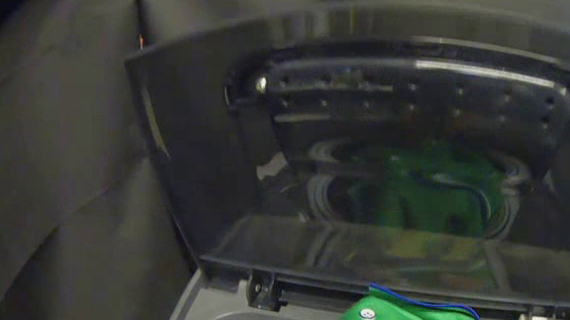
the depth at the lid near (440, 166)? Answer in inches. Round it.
approximately 6in
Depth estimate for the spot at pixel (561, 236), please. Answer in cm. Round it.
approximately 14cm
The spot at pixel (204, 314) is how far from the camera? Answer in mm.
approximately 251mm
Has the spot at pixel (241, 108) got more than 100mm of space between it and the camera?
yes
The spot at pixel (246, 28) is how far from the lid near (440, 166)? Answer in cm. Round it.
approximately 13cm
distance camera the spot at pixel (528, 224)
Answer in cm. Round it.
approximately 15cm
